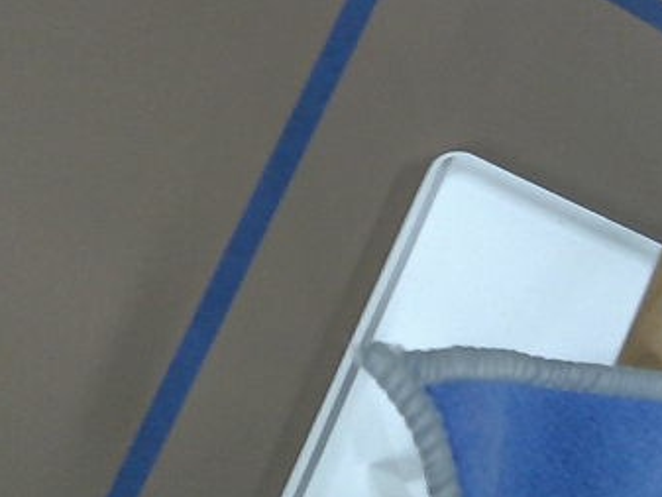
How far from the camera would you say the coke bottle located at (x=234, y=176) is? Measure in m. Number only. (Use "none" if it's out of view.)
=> none
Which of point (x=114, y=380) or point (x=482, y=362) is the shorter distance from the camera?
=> point (x=482, y=362)
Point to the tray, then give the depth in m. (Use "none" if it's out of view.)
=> (x=497, y=264), 0.333 m
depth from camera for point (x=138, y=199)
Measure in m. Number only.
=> 0.314
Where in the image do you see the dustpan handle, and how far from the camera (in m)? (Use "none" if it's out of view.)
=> none
